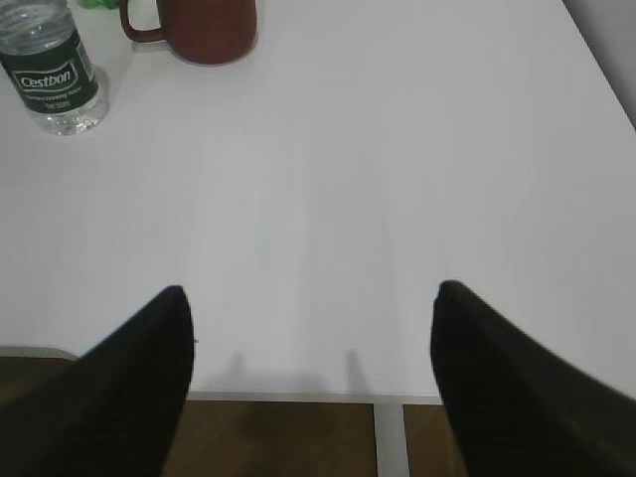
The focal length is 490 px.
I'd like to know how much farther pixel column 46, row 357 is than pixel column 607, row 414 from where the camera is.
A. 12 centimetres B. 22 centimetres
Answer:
B.
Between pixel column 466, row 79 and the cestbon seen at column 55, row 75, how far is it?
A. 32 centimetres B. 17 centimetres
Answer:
A.
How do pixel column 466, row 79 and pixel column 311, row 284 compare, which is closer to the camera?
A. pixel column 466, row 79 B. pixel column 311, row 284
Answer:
B.
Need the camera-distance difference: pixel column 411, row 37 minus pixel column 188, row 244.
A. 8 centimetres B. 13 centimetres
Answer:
B.
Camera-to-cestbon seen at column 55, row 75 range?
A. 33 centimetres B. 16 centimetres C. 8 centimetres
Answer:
A.
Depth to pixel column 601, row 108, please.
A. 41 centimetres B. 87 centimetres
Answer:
A.
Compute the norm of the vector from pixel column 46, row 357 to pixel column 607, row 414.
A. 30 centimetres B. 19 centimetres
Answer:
A.
